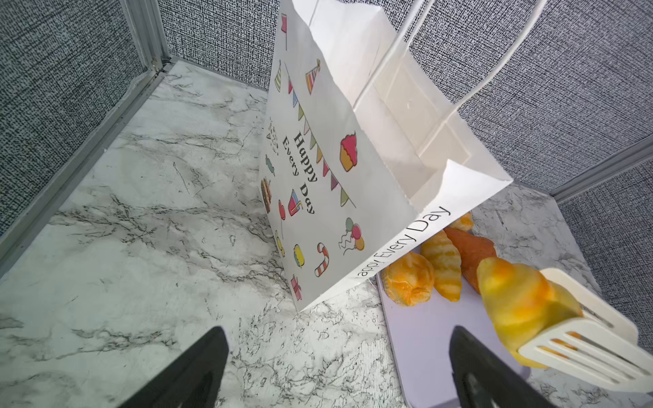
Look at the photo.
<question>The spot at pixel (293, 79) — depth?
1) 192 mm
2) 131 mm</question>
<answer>1</answer>
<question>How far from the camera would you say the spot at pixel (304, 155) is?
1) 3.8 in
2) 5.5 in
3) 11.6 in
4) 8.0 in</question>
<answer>4</answer>
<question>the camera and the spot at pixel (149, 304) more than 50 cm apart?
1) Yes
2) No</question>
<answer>2</answer>
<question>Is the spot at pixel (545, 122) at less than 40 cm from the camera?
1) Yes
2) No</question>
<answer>2</answer>
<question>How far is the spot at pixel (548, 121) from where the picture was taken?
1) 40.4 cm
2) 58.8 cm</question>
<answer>2</answer>
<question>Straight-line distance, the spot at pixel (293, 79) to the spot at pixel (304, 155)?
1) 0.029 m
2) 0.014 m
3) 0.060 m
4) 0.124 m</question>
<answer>3</answer>
